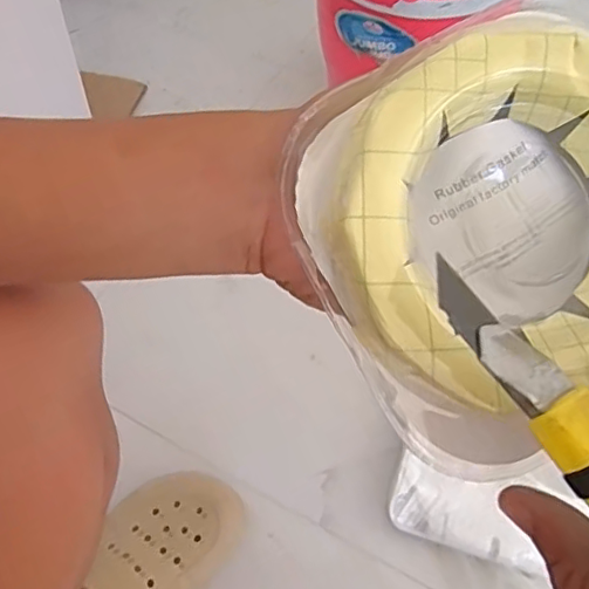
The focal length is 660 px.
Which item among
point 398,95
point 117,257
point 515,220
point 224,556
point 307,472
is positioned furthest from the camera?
point 307,472

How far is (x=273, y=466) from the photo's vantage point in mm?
748

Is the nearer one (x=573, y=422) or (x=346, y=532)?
(x=573, y=422)

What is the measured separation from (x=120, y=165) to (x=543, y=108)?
150mm

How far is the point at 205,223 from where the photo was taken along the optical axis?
0.789ft

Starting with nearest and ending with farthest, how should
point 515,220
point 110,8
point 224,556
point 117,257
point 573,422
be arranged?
point 573,422
point 515,220
point 117,257
point 224,556
point 110,8

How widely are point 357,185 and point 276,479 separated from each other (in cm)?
59.2

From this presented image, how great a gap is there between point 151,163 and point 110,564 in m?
0.49

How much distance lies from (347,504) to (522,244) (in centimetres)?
52.9

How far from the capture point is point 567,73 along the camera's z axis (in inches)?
7.85

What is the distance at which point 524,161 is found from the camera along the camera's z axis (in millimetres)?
225

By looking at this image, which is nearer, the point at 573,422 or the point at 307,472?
the point at 573,422

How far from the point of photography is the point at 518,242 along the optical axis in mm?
235

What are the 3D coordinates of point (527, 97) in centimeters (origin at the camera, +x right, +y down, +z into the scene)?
(7.6, -6.4, 20.7)

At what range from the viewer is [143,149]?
24.2cm

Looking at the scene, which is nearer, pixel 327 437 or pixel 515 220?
pixel 515 220

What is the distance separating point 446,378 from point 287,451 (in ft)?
1.90

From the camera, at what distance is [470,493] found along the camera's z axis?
0.67 meters

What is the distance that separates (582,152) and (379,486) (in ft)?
1.80

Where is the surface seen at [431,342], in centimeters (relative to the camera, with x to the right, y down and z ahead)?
(4.1, 1.4, 19.8)

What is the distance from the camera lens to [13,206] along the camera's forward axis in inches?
9.66

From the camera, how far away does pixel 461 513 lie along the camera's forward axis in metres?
0.67

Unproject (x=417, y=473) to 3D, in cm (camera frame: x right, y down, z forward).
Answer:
(12.3, 17.6, 67.9)
